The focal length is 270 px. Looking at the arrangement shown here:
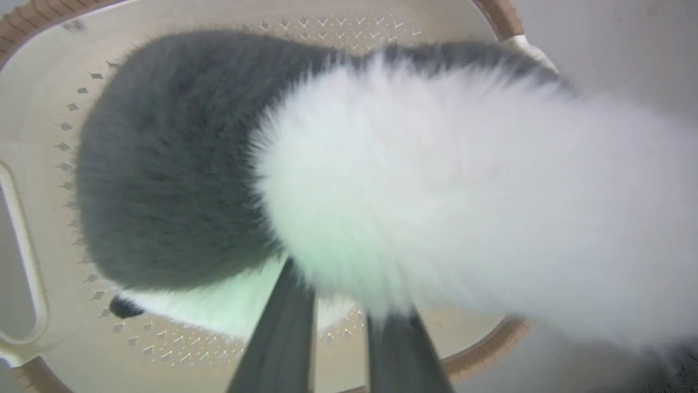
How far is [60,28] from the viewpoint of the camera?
0.133m

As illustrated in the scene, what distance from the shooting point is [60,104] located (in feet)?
0.488

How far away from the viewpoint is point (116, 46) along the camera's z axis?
0.485 feet

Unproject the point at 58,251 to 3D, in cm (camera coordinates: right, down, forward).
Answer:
(-17.7, 3.7, 15.5)

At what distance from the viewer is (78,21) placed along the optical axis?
13.5 centimetres

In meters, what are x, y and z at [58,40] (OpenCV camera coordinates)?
(-0.157, -0.083, 0.135)

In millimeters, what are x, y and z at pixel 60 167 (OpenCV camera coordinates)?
(-177, -15, 157)

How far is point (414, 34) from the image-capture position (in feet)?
0.571

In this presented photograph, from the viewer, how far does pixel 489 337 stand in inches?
6.15

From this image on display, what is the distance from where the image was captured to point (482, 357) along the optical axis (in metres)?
0.147

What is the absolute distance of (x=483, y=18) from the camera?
14.9 centimetres

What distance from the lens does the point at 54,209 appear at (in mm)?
156
